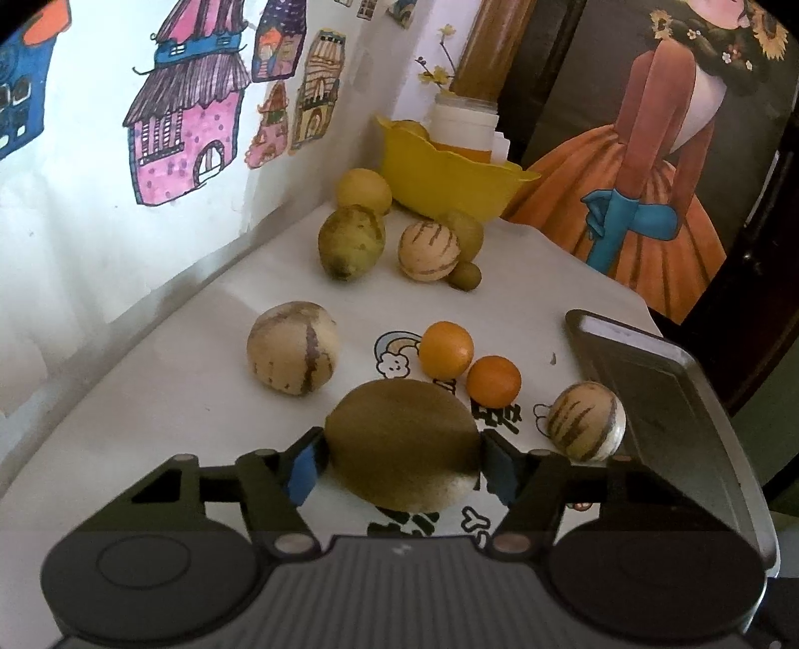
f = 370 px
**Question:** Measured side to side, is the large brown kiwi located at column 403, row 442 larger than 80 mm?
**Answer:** no

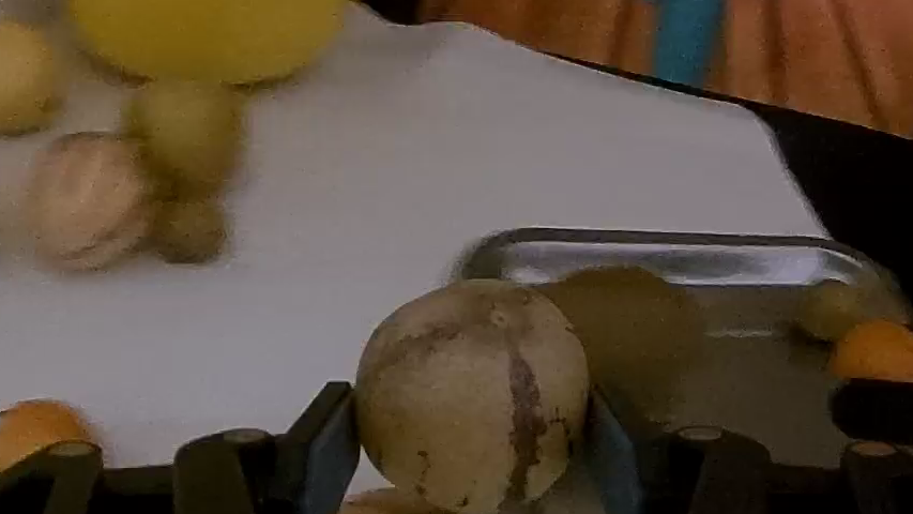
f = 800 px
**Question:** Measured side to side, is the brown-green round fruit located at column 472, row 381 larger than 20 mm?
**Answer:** yes

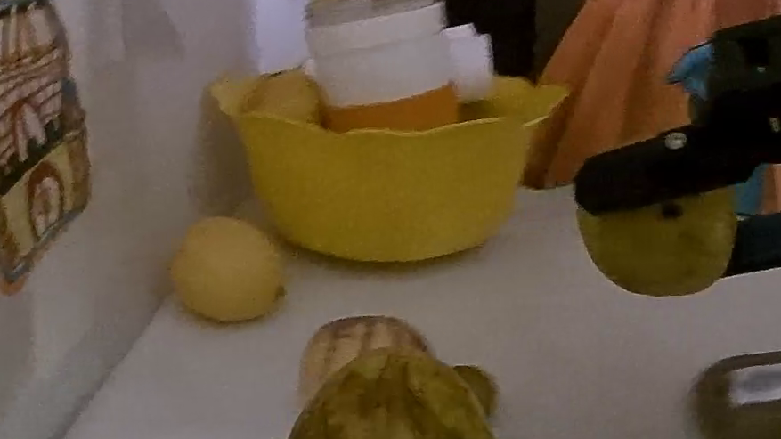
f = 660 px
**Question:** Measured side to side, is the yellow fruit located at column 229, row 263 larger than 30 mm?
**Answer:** yes

